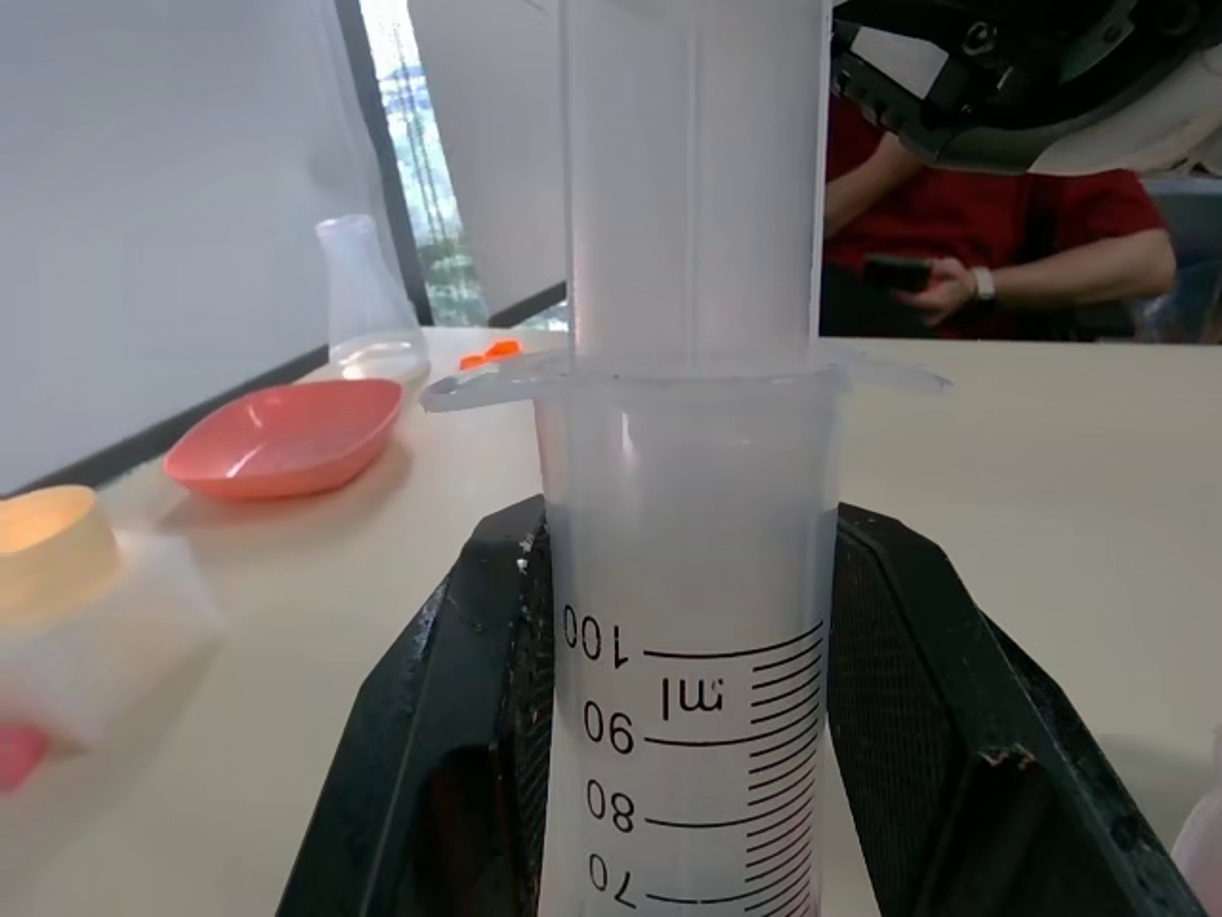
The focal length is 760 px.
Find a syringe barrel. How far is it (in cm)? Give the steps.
Position in the image: (694, 96)
Endpoints: (568, 180), (821, 180)
Span in the image = 821 − 568 = 253 px
Real span ≈ 2.5 cm
Depth = focal length × real span / span in the image = 760 × 2.5 / 253 = 7.5 cm
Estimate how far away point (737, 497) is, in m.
0.076
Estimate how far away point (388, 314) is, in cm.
65.9
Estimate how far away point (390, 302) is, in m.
0.659
